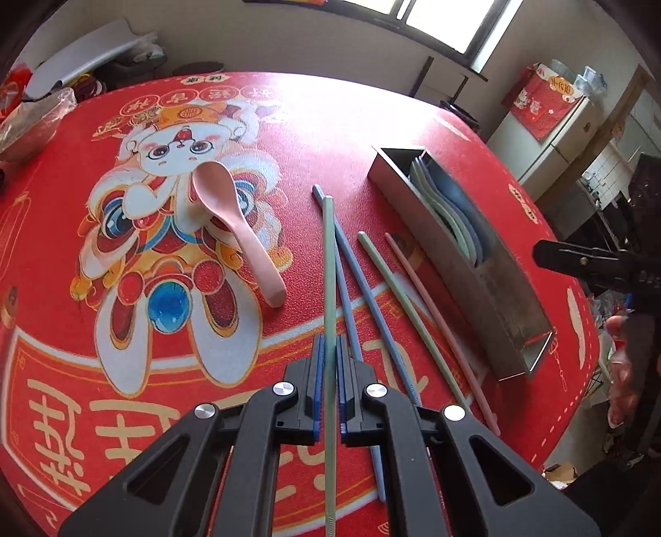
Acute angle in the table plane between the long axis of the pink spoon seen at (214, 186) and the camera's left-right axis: 50°
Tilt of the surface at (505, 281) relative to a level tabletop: 84°
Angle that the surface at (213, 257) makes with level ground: 0°
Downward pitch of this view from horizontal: 55°
